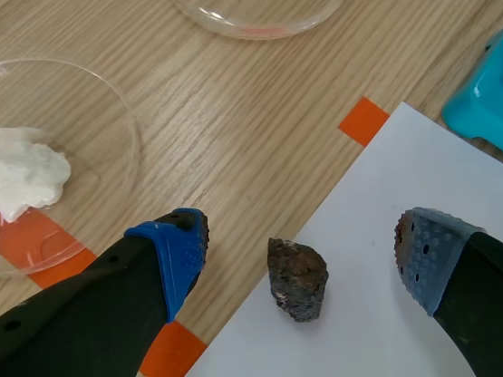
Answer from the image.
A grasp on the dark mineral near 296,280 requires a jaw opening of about 1.8 cm.
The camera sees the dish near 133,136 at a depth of 14.1 cm.
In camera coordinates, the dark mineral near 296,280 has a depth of 10.7 cm.
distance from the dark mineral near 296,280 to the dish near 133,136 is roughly 8.8 cm
